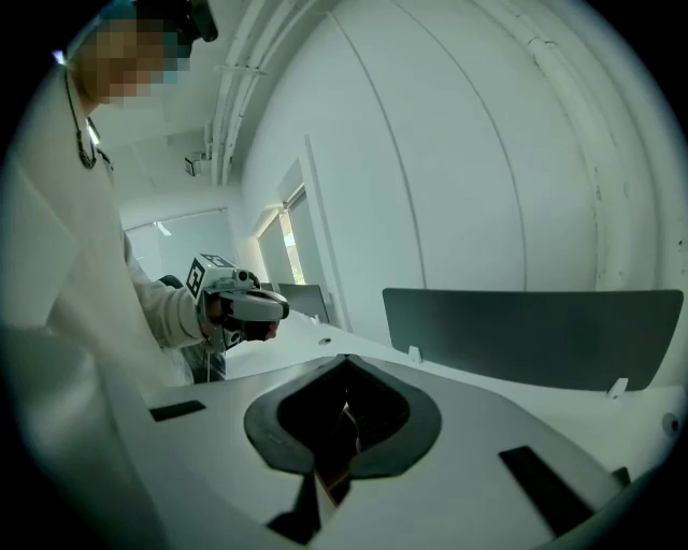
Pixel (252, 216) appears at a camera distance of 2.07 meters.
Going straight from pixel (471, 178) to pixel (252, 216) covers 2.48 meters.
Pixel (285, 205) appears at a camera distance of 1.50 meters.
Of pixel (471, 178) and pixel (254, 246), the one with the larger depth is pixel (254, 246).
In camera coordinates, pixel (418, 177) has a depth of 0.44 meters.
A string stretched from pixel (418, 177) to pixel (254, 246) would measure 2.94 meters.
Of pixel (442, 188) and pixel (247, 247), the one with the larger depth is pixel (247, 247).
